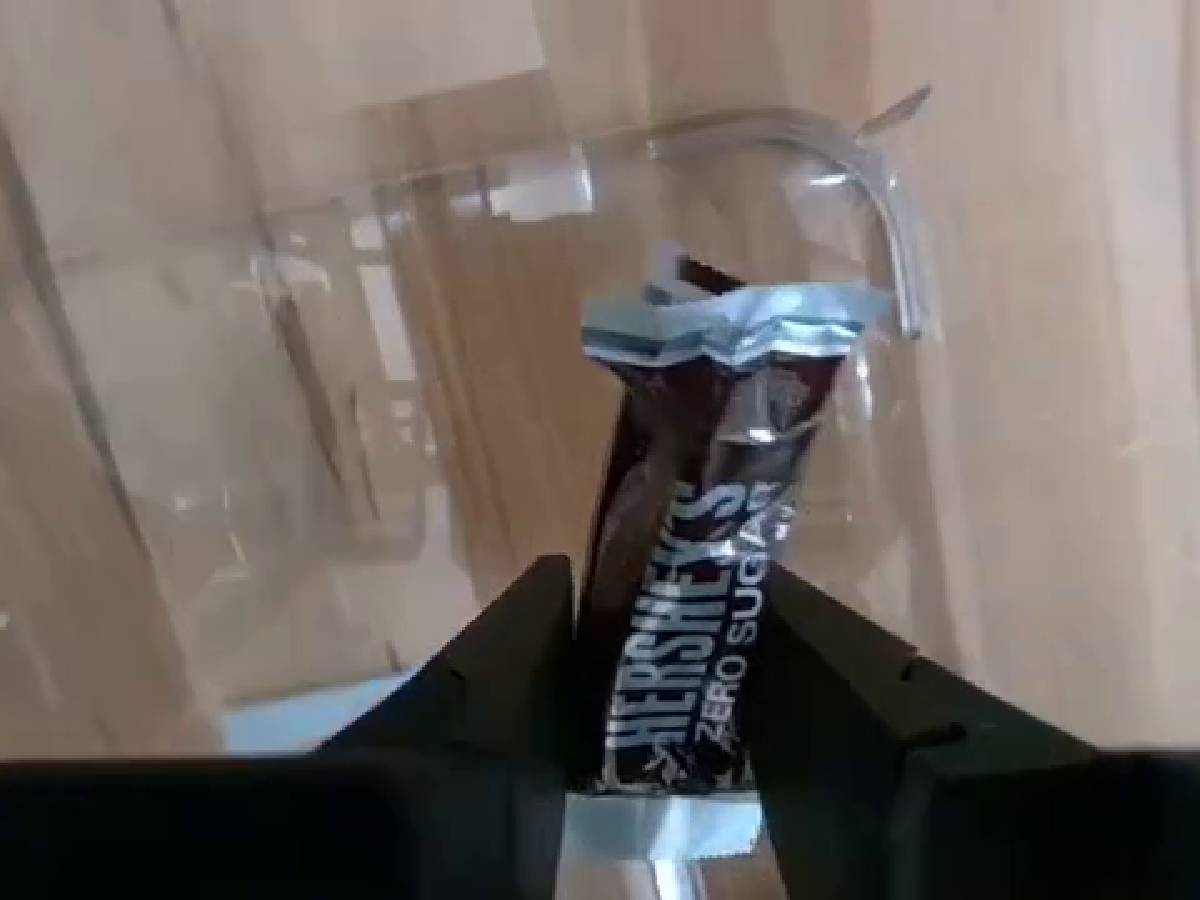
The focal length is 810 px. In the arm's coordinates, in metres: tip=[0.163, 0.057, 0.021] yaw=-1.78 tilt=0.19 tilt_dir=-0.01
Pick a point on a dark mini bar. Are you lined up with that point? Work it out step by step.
Dark mini bar: at (683, 623)
Going straight down, the gripper lands at: (664, 586)
Error right in the image: about 0.001 m
Error up in the image: about 0.006 m, ignoring height (the point only appears below the landing spot because of the viewpoint)
Image right, in the arm's axes = (cos(yaw), sin(yaw)) = (cos(-1.78), sin(-1.78)) = (-0.208, -0.978)
Image up, in the arm's axes = (-sin(yaw), cos(yaw)) = (0.978, -0.208)
Move = error right * image right + error up * image up = 0.001 * (-0.208, -0.978) + 0.006 * (0.978, -0.208) = (0.006, -0.002) m
Target = tip + move = (0.163, 0.057) + (0.006, -0.002) = (0.169, 0.055) m
Distance to move = sqrt(0.006^2 + (-0.002)^2) = 0.006 m
Lined up (within 0.02 m)? 0.006 < 0.02, so yes
